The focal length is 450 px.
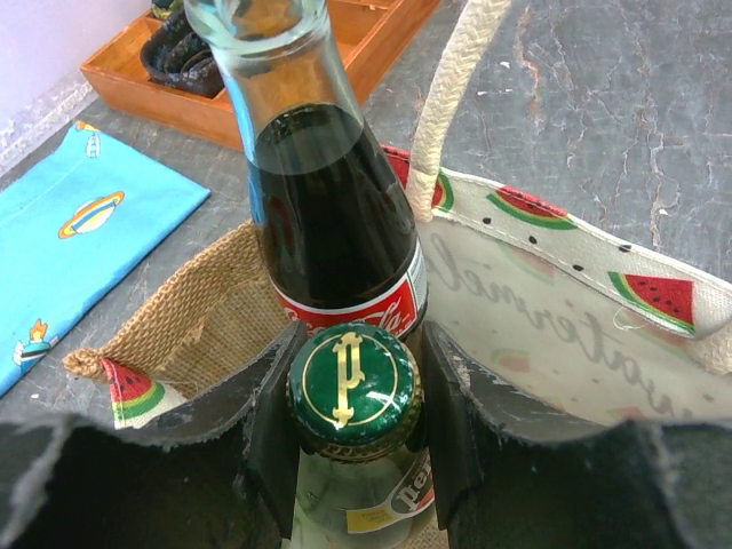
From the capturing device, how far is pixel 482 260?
189 millimetres

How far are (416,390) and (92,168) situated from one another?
42.8cm

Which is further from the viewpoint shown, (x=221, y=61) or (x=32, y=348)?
(x=32, y=348)

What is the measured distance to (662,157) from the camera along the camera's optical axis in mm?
342

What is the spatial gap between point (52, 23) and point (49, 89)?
0.061 metres

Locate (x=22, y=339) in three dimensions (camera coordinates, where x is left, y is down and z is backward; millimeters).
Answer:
(249, 46, -313)

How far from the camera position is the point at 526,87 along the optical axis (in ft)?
1.321

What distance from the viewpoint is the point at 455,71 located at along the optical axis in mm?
134

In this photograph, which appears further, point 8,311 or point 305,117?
point 8,311

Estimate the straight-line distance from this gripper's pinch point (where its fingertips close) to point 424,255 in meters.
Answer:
0.068

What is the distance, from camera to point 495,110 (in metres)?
0.392

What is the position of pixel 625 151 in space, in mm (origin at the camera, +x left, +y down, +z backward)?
(-199, -97, -350)

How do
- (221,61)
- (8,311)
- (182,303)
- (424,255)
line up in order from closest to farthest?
(221,61) → (182,303) → (424,255) → (8,311)

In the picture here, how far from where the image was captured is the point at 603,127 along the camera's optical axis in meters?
0.366

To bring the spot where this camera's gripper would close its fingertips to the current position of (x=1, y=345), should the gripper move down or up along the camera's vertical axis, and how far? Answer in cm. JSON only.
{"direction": "down", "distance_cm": 3.2}

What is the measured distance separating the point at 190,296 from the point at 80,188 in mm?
318

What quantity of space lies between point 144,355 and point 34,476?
0.435ft

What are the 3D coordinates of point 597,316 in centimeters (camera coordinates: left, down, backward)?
(-8.8, 1.7, -17.5)

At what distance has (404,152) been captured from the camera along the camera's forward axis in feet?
0.544

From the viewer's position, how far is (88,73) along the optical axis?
0.428 m

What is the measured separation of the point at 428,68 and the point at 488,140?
11.5 cm

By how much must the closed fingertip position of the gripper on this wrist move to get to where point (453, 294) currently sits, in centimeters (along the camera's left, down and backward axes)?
(-4.2, -0.9, -7.3)

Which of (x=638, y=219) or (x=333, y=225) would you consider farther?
(x=638, y=219)

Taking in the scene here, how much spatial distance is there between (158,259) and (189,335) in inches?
8.50

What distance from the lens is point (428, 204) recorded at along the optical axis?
171 millimetres

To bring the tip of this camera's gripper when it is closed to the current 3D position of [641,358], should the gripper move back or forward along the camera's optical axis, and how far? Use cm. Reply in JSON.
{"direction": "forward", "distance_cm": 2.4}

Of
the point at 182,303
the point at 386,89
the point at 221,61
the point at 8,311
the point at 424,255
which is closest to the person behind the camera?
the point at 221,61
